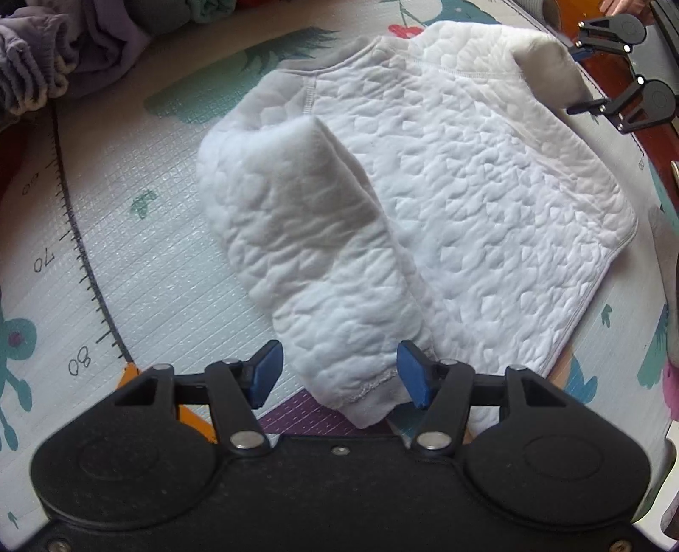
From the lens, the spot at pixel (591, 262) is about 25.1 centimeters away.
The distance between the camera and the play mat at (140, 255) comes out to 20.3 centimeters.
In this image, the depth of the spot at pixel (227, 347) is roughly 19.9 centimeters.
The camera sees the spot at pixel (421, 164) at a depth of 23.8 centimeters.
The straight-line distance between the spot at pixel (484, 318) and the play mat at (140, 255) is 26.7 centimeters.
Judging by eye, the spot at pixel (171, 93) is 23.8 centimeters from the camera.
